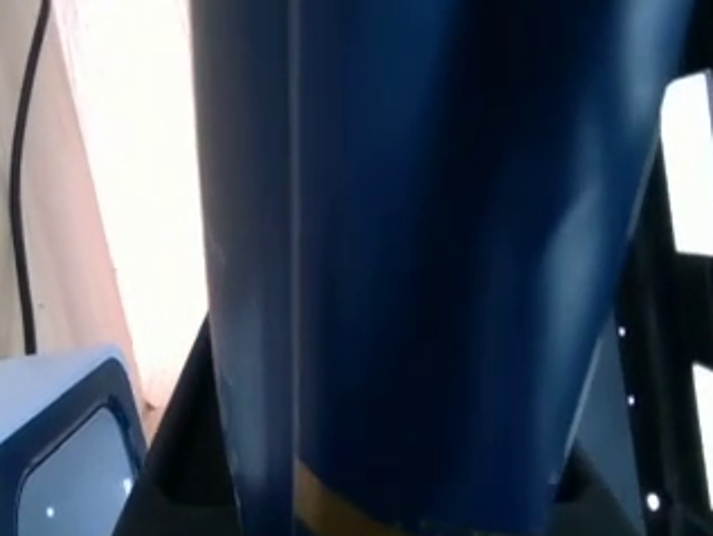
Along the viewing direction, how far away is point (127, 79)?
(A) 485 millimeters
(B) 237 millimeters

A

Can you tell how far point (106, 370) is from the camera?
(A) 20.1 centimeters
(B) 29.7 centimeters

A

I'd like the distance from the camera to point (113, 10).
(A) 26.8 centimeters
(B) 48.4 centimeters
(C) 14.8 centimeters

B

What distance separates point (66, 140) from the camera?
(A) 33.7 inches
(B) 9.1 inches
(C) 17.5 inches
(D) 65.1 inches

C

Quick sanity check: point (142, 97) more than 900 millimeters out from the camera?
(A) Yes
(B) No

B

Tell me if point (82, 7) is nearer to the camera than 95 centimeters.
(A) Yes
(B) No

A

